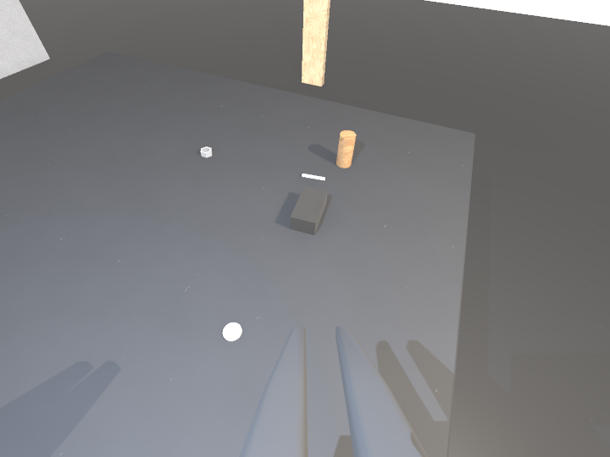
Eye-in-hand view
Question: which is nearer, the block at pixel column 308, row 210 or the coin at pixel column 232, row 332
Use a full sentence.
Answer: Of the two, the block at pixel column 308, row 210 and the coin at pixel column 232, row 332, the one nearest the camera is the coin.

Question: Please tell me the depth of the cylinder at pixel column 346, row 148 as seen from the camera. Measure in centimeters. Use a full sentence.
Answer: The z-distance from the camera to the cylinder at pixel column 346, row 148 is 46.2 centimeters.

Question: What is the range offset of the spot at pixel column 337, row 105 behind the nut at pixel column 206, row 151? Measure in centimeters. Use a full sentence.
Answer: Measured from the camera, the spot at pixel column 337, row 105 sits behind the nut at pixel column 206, row 151 by 12.9 centimeters.

Question: From the camera, how far is the spot at pixel column 367, row 167? Measure in centimeters. Use a full sentence.
Answer: The spot at pixel column 367, row 167 is at a depth of 49.1 centimeters.

Question: Would the spot at pixel column 304, row 81 be farther from the viewpoint than the spot at pixel column 19, row 305? (Y/N)
Answer: Y

Question: Which one is less deep in the scene, the spot at pixel column 504, row 96 or the spot at pixel column 1, row 136? Use a full sentence.
Answer: From the camera's viewpoint, the closer of the spot at pixel column 504, row 96 and the spot at pixel column 1, row 136 is the spot at pixel column 1, row 136.

Question: I need to know: is the spot at pixel column 435, row 76 over 450 centimeters from the camera? (Y/N)
Answer: N

